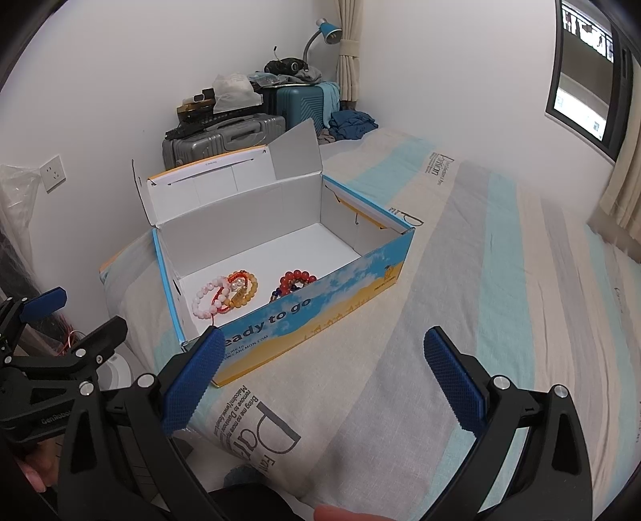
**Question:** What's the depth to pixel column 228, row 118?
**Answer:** 0.745 meters.

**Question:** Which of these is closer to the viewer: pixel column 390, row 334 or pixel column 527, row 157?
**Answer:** Pixel column 390, row 334.

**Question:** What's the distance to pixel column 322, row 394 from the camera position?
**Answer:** 0.280 meters.

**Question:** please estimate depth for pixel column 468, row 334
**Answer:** 0.361 meters.

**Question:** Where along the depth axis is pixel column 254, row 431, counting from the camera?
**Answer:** 0.237 meters.

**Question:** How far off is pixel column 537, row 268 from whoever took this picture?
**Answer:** 0.525 meters.

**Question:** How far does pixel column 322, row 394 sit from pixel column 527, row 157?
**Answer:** 1.291 meters.

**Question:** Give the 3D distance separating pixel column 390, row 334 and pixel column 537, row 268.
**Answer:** 0.554 meters.

